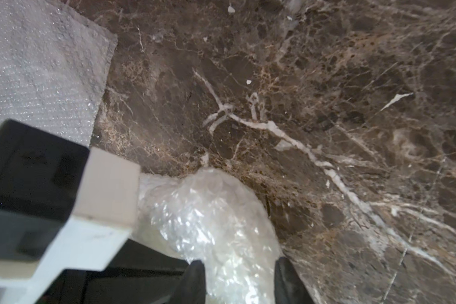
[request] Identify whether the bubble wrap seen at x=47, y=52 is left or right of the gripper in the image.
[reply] Left.
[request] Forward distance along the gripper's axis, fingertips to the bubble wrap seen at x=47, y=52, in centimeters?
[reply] 24.5 cm.
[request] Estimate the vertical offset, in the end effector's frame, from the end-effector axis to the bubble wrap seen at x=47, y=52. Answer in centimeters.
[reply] 5.4 cm up.
